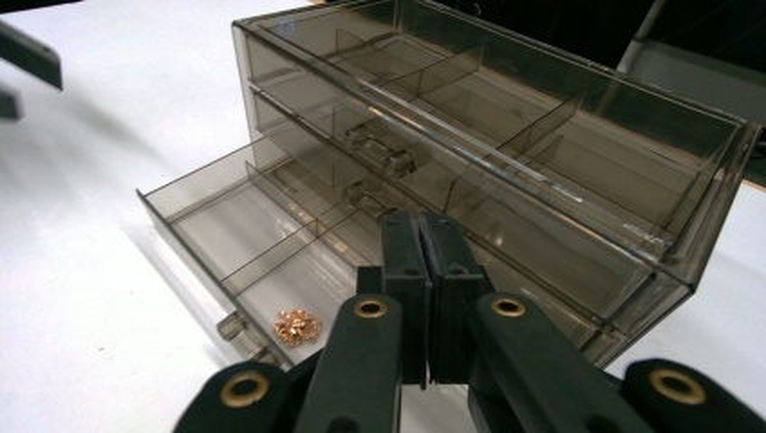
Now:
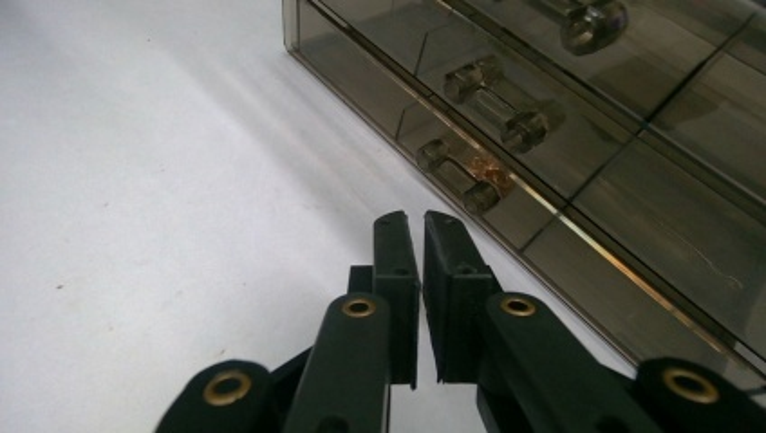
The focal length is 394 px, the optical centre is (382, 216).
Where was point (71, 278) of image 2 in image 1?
[108, 342]
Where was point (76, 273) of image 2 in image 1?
[112, 339]
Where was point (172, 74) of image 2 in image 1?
[177, 198]
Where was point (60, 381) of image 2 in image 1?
[101, 408]
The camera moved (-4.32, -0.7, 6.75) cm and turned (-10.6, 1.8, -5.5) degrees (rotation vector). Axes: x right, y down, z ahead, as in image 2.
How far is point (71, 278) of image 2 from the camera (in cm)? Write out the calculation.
Match in image 1: (108, 342)
Lens distortion: small
With the camera's turn undone = (108, 342) rotated by (10.6, -1.8, 5.5) degrees = (92, 241)
Parallax in y = 241 - 278 = -37 px
Pixels from centre = 241 - 216 = 25 px
Depth = (focal length * move down - pixels from centre * move ahead) / parallax = (394 * (-0.7) - 25 * 6.75) / (-37) = (-275.8 - 168.75) / (-37) = -444.55 / (-37) = 12.0 cm
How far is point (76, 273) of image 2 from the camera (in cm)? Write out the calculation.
Match in image 1: (112, 339)
Lens distortion: small
With the camera's turn undone = (112, 339) rotated by (10.6, -1.8, 5.5) degrees = (96, 238)
Parallax in y = 238 - 273 = -35 px
Pixels from centre = 238 - 216 = 22 px
Depth = (focal length * move down - pixels from centre * move ahead) / parallax = (394 * (-0.7) - 22 * 6.75) / (-35) = (-275.8 - 148.5) / (-35) = -424.3 / (-35) = 12.1 cm
